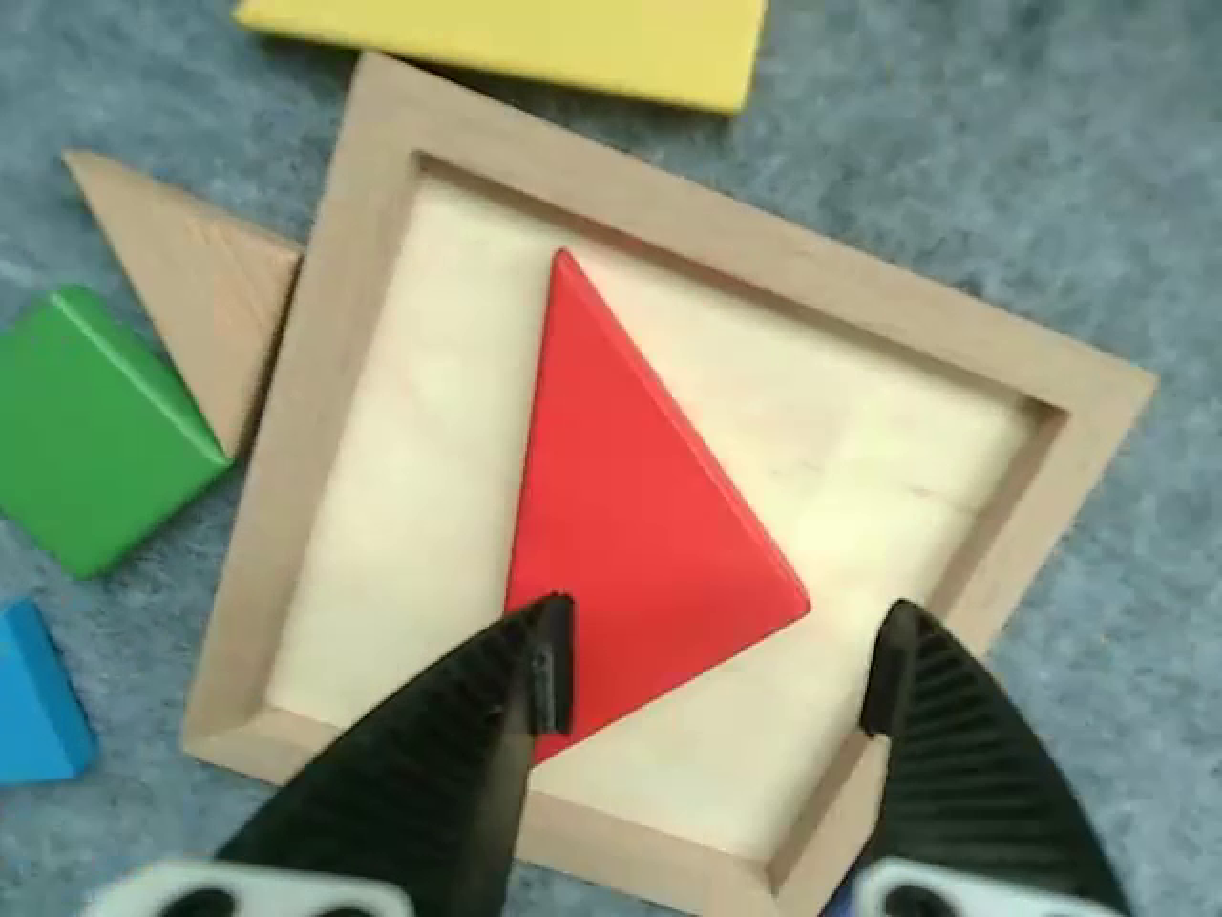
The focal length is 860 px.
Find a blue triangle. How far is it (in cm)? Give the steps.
Pixel: (48, 744)
Opposite edges: (48, 635), (48, 780)
Span in pixels = 780 - 635 = 145 px
Actual span ≈ 2.7 cm
Distance from the camera = focal length · actual span / span in pixels = 860 · 2.7 / 145 = 16.0 cm
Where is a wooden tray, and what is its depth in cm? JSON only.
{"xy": [913, 434], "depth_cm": 13.7}
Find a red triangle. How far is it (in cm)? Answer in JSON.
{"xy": [634, 524], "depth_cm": 13.4}
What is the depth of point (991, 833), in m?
0.081
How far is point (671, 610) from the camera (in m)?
0.138
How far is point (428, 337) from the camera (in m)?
0.132
